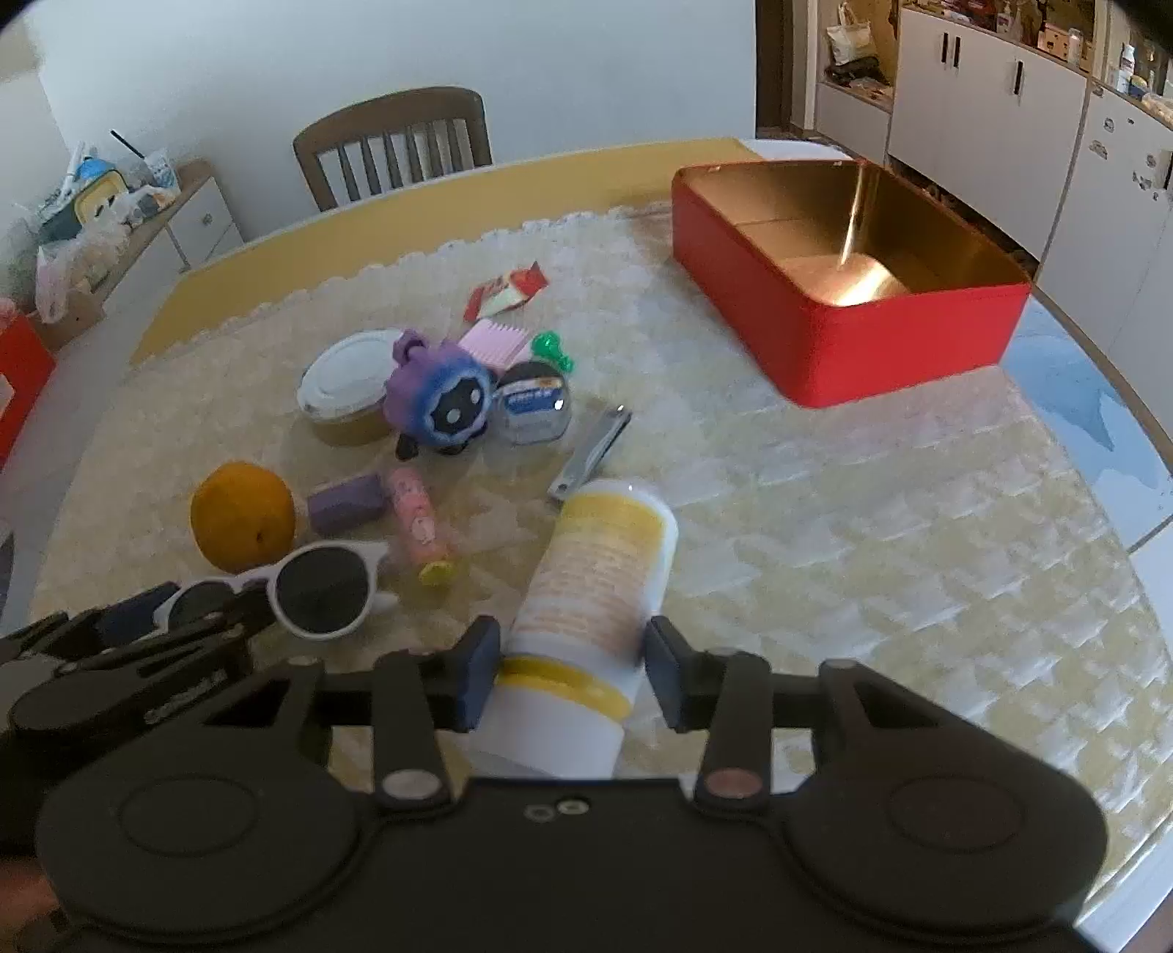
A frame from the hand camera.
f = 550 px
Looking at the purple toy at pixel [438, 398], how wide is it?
approximately 5.0 centimetres
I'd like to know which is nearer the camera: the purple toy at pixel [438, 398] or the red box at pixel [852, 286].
the purple toy
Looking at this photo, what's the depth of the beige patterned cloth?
approximately 20.9 centimetres
